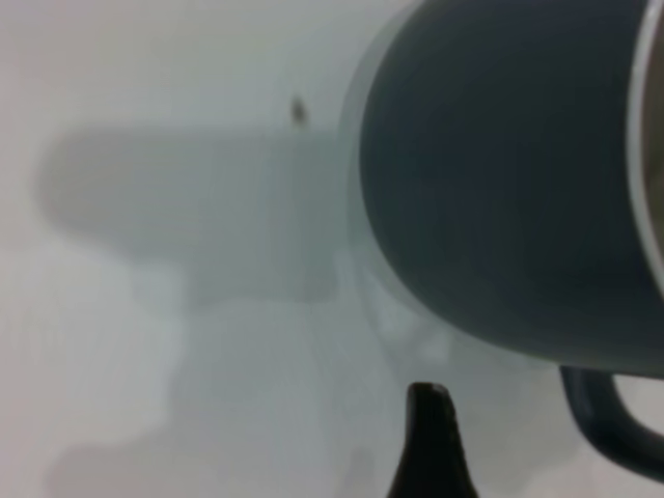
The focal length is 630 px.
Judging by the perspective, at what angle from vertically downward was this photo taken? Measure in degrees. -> 21
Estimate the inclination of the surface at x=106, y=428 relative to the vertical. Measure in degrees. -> 90
